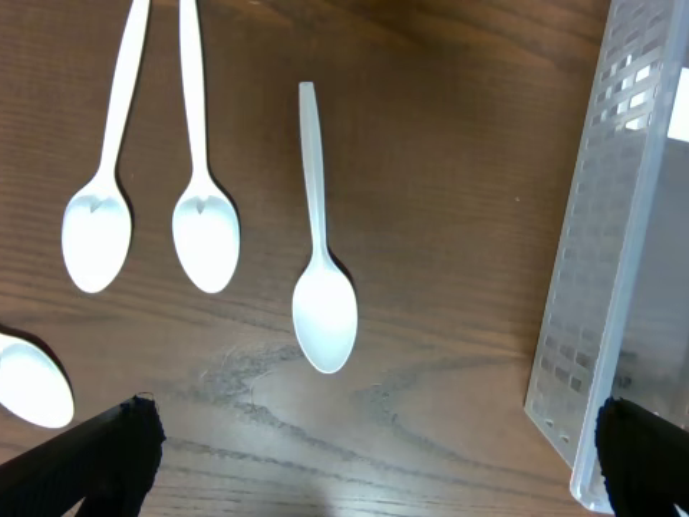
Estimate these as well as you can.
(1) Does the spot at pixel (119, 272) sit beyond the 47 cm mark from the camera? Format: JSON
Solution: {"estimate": false}
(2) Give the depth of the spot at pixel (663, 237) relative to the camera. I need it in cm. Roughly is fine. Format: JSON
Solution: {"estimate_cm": 29}
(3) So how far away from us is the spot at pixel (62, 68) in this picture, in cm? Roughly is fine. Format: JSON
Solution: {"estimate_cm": 27}
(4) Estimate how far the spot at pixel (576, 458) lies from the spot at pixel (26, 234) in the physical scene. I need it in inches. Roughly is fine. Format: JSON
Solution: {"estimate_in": 12}
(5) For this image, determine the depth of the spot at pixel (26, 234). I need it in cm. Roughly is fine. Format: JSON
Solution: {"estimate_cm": 28}
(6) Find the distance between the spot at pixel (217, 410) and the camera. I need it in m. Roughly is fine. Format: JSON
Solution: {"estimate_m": 0.29}
